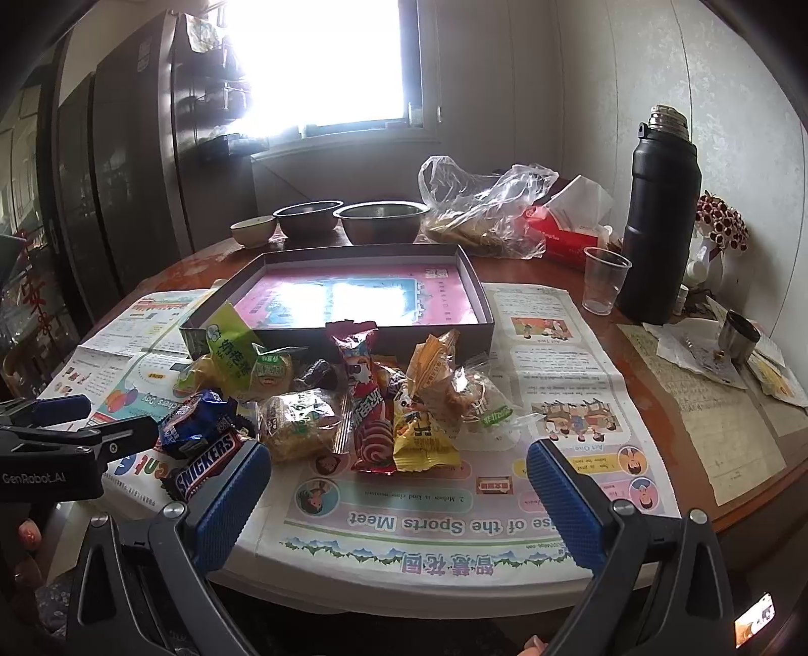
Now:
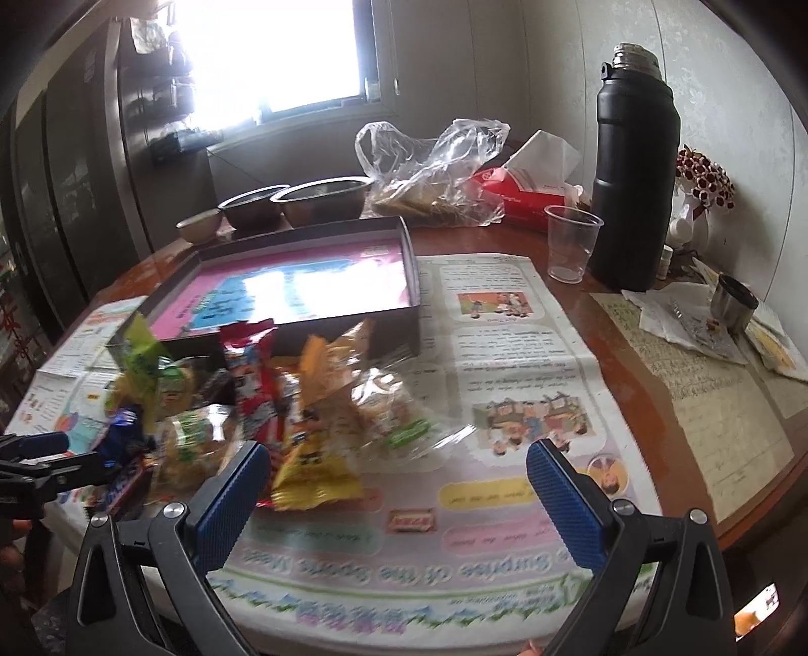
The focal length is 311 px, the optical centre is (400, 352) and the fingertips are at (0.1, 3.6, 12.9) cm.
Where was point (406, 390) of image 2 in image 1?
[493, 384]
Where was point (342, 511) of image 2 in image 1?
[438, 478]
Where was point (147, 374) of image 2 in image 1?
[232, 359]
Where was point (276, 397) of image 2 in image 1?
[381, 385]
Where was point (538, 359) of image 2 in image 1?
[578, 373]
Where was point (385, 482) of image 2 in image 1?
[470, 457]
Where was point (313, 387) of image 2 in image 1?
[424, 376]
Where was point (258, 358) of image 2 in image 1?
[367, 351]
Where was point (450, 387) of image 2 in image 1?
[513, 389]
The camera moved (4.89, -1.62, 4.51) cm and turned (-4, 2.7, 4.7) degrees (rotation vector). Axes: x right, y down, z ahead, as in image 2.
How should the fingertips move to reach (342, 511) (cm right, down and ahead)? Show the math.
Same point in image 1: (438, 478)
Lens distortion: too large to triangulate
Depth: about 13.7 cm
Right of the camera: about -2.9 cm
Down from the camera: about 7.8 cm
From the fingertips = (right, down, depth) - fingertips = (-2.9, 7.8, 13.7) - (0.1, 3.6, 12.9) = (-3.0, 4.2, 0.8) cm
If I closed now, would that point be between the fingertips? no
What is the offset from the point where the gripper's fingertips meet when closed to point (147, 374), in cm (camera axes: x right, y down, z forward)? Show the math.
Same point in image 1: (232, 359)
Lens distortion: too large to triangulate
Depth: about 19.2 cm
Right of the camera: about -20.9 cm
Down from the camera: about 1.7 cm
From the fingertips = (right, down, depth) - fingertips = (-20.9, 1.7, 19.2) - (0.1, 3.6, 12.9) = (-21.0, -1.9, 6.3) cm
If I closed now, would that point be between the fingertips? no
